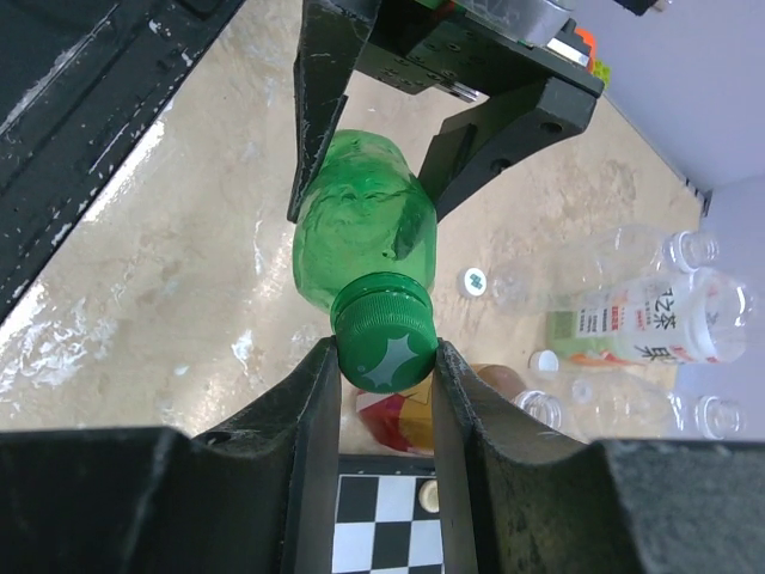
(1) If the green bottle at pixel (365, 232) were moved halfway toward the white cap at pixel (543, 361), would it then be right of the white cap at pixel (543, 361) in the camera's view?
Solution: No.
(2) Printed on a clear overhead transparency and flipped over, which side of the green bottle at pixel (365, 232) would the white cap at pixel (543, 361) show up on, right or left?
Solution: Left.
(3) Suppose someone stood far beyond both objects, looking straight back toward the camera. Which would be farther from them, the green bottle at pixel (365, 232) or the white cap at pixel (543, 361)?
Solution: The green bottle.
